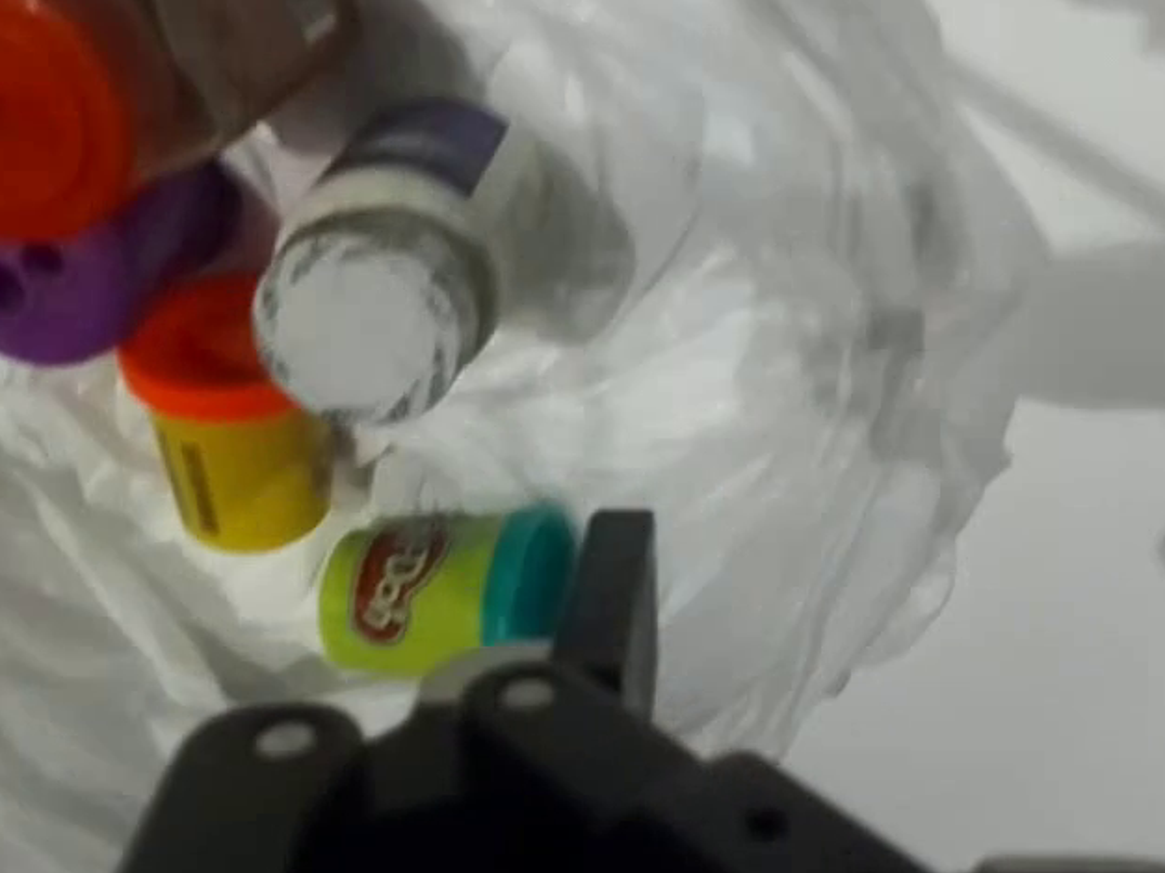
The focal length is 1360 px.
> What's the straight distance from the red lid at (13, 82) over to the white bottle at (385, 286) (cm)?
6.9
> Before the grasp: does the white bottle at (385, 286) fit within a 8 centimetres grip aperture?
yep
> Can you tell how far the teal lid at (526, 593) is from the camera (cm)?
34.1
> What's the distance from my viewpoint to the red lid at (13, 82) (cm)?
21.1
